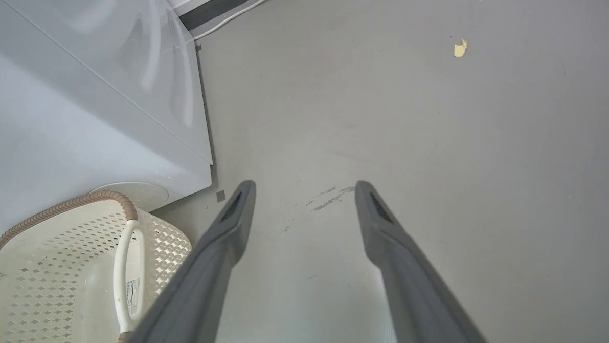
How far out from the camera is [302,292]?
35.1 centimetres

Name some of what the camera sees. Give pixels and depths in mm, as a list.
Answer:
- basket (48, 278): 391 mm
- small yellow scrap (460, 48): 451 mm

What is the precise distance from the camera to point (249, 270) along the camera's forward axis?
382 mm

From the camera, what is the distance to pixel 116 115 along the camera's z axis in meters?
0.266

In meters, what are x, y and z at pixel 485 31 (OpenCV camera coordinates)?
(0.328, -0.255, 0.453)

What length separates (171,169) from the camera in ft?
1.143

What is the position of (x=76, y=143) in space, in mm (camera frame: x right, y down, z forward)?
(-248, -31, 258)

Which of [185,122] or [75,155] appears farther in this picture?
[185,122]

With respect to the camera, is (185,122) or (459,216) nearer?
(459,216)

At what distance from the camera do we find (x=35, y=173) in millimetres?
274

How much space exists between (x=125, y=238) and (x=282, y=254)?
0.206m

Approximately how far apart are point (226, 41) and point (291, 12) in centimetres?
17.7

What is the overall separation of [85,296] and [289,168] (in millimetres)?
437

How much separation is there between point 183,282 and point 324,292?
1.042 feet

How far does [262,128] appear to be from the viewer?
0.490 m

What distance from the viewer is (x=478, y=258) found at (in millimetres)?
317

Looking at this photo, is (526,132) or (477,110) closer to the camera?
(526,132)

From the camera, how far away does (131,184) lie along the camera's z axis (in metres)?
0.346
